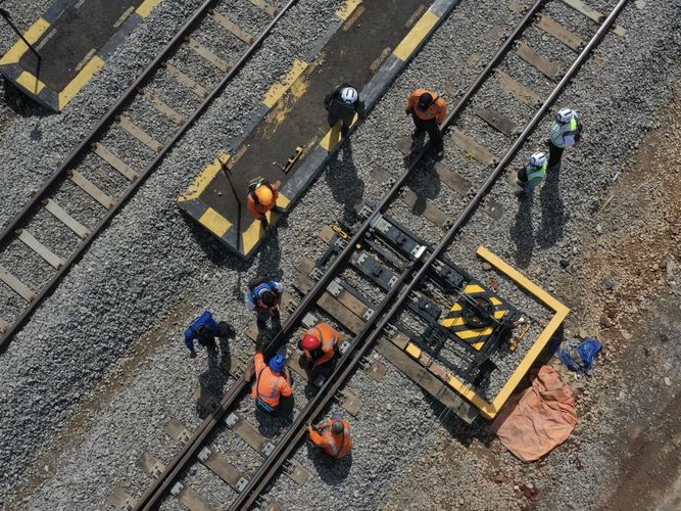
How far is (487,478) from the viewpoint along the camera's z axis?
10.6 metres

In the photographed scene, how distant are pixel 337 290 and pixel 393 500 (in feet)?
11.6

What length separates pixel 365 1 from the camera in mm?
11592

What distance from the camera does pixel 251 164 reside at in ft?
36.5

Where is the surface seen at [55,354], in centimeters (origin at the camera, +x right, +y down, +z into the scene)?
(-459, 159, 1041)

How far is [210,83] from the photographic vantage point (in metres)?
11.6

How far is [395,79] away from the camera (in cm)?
1135

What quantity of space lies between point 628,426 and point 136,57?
34.9ft

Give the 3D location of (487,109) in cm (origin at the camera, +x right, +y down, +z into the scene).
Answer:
(255, -253, 1117)

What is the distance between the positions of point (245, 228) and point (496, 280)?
429 centimetres

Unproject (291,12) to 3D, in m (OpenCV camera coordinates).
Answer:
(-0.88, -4.36, 11.59)

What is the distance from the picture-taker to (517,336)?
10.5 metres

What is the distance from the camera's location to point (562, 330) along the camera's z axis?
11026mm

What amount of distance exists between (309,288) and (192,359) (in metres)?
2.25

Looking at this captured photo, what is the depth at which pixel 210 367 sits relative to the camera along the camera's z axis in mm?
10574

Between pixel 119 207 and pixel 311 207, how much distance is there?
10.7ft

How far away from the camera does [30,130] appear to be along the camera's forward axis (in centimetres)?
1157

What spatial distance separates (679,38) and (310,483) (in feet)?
33.0
